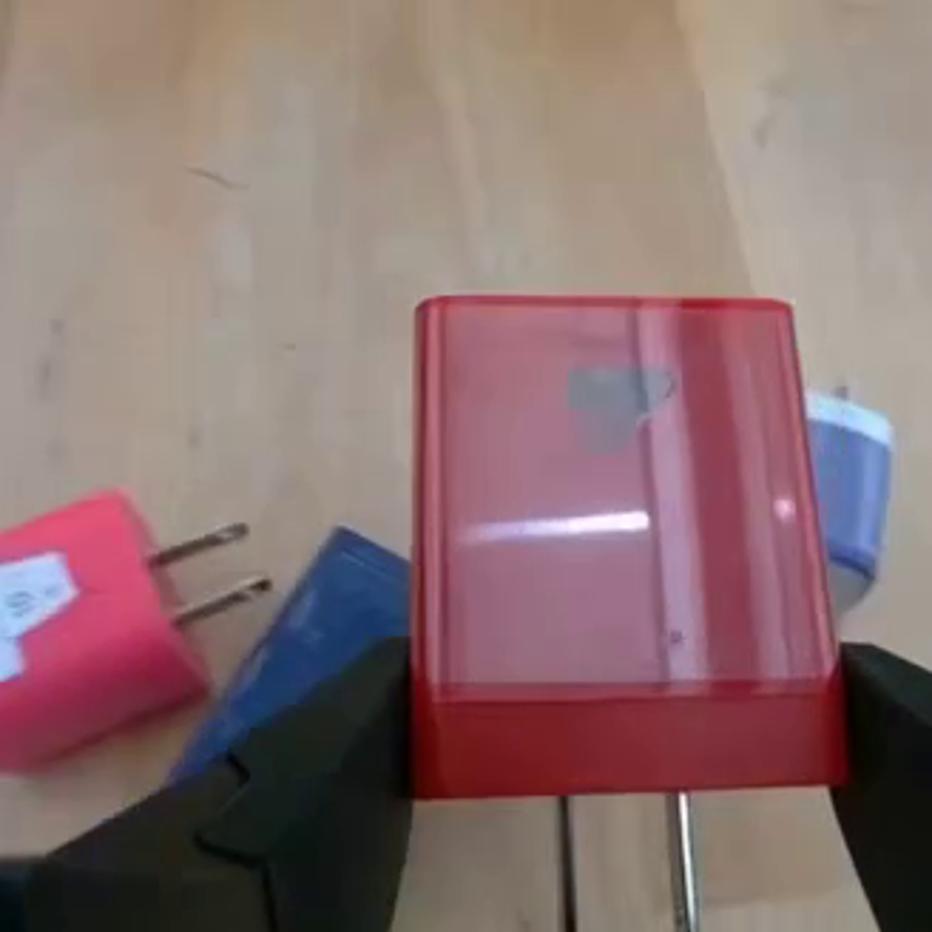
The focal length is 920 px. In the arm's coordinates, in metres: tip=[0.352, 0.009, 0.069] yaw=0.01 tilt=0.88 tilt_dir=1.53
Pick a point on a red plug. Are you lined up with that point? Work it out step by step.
Red plug: pixel (623, 527)
Where the gripper would land if it went straight down: (617, 673)
Offset right in the picture ≈ -0.002 m
Offset up in the picture ≈ 0.009 m
Picture right, in the arm's axes = (cos(yaw), sin(yaw)) = (cos(0.01), sin(0.01)) = (1.000, 0.010)
Picture up, in the arm's axes = (-sin(yaw), cos(yaw)) = (-0.010, 1.000)
Move = offset right × picture right + offset up × picture up = -0.002 × (1.000, 0.010) + 0.009 × (-0.010, 1.000) = (-0.002, 0.009) m
New position = tip + move = (0.352, 0.009) + (-0.002, 0.009) = (0.350, 0.018) m
Distance to move = √((-0.002)² + 0.009²) = 0.009 m
Lined up (within 0.02 m)? 0.009 < 0.02, so yes
